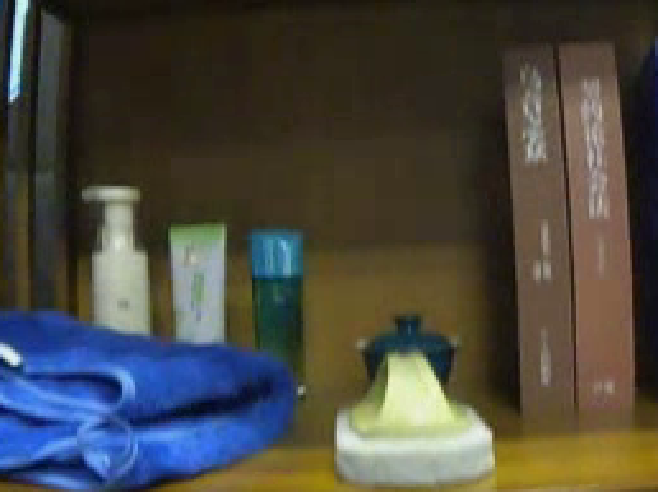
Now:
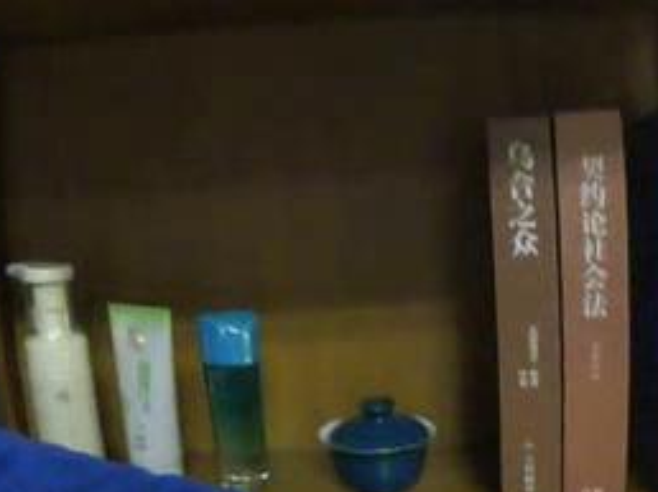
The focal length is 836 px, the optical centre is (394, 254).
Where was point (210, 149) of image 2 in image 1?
[265, 107]
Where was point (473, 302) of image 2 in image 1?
[493, 234]
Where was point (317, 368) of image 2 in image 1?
[354, 298]
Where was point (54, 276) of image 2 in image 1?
[123, 196]
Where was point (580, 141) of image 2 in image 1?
[580, 67]
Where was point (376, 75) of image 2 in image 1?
[410, 47]
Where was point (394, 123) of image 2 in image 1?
[425, 87]
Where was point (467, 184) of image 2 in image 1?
[487, 127]
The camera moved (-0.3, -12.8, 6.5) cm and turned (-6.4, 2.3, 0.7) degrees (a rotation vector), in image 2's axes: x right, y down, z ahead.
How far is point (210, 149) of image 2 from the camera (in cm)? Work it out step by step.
In image 1: (265, 107)
Lens distortion: too large to triangulate
Depth ≈ 60.3 cm
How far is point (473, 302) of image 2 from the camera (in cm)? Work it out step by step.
In image 1: (493, 234)
Lens distortion: too large to triangulate
Depth ≈ 62.2 cm
